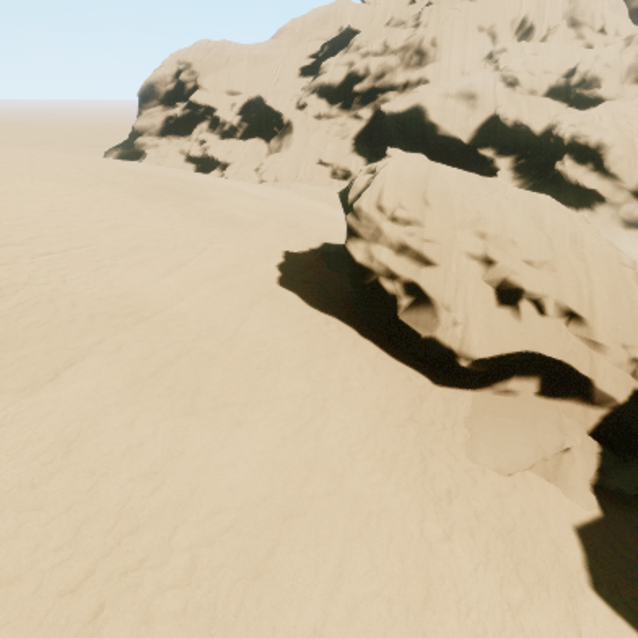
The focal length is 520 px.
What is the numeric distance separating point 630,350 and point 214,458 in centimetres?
883

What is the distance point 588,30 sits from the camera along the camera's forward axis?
49.4 meters

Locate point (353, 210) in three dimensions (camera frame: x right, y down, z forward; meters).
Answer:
(0.90, -2.76, 12.88)

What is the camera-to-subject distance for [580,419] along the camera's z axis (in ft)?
36.3

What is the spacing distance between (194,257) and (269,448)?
25.3 feet

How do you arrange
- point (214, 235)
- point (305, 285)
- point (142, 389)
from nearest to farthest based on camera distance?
point (142, 389), point (305, 285), point (214, 235)

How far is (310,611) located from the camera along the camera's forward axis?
20.8ft

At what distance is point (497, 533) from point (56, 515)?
6.11m

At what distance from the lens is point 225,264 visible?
14.9m

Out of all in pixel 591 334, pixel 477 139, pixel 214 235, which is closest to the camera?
pixel 591 334

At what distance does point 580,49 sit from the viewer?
42474mm

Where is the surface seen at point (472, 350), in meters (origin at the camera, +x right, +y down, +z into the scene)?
(3.34, 0.65, 11.20)

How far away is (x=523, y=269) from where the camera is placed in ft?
37.4

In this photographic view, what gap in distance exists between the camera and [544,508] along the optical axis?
29.1ft

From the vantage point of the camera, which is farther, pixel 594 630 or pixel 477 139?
pixel 477 139

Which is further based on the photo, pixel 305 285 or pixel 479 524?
pixel 305 285

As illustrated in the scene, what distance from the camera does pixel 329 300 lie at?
1466 centimetres

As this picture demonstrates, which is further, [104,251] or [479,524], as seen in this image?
[104,251]

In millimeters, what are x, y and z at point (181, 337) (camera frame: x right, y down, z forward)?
(-2686, 321, 10483)

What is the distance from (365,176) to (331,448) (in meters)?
7.82

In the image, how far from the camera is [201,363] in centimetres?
989

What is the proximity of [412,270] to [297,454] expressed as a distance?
5.62 m

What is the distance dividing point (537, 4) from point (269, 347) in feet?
173
